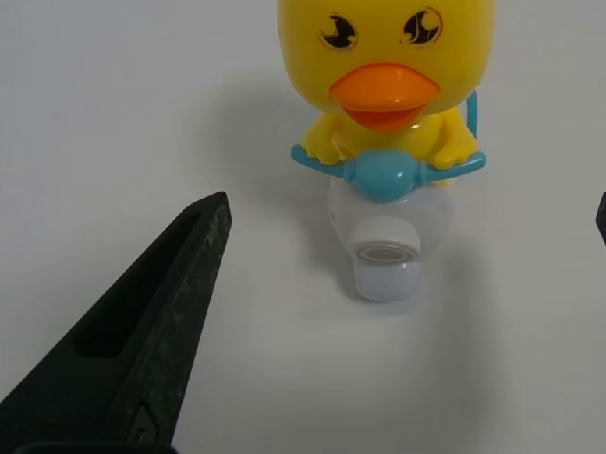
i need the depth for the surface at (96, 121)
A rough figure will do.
Roughly 9 in.

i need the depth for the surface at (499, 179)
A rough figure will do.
Roughly 7 in.

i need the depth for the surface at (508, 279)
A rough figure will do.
Roughly 7 in.

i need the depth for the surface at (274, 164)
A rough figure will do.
Roughly 8 in.

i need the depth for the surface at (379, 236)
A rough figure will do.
Roughly 6 in.

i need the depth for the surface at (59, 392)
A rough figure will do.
Roughly 3 in.

